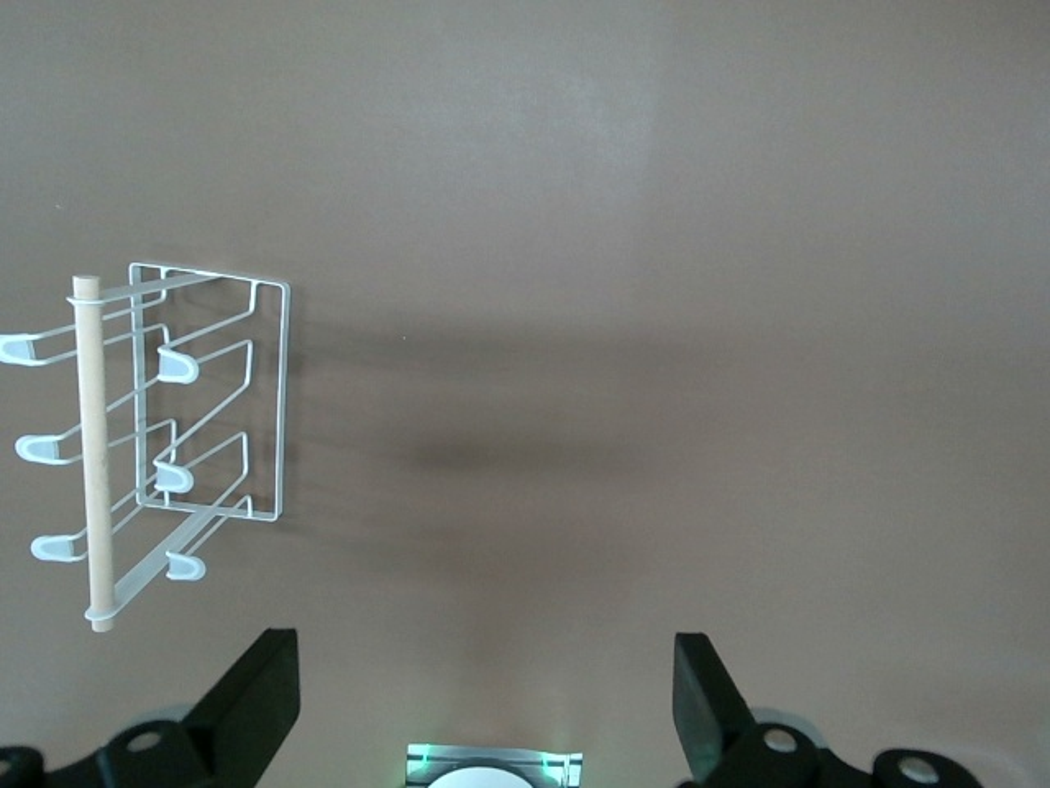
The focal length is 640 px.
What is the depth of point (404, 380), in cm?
57.9
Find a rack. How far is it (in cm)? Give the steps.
Position in the image: (223, 444)
Edge pixels: (145, 263), (145, 586)
Apparent span = 586 - 263 = 323 px
Real span: about 27.3 cm
Distance from the camera = focal length * real span / apparent span = 640 * 27.3 / 323 = 54.1 cm
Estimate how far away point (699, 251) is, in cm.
54.9
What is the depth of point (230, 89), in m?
0.508
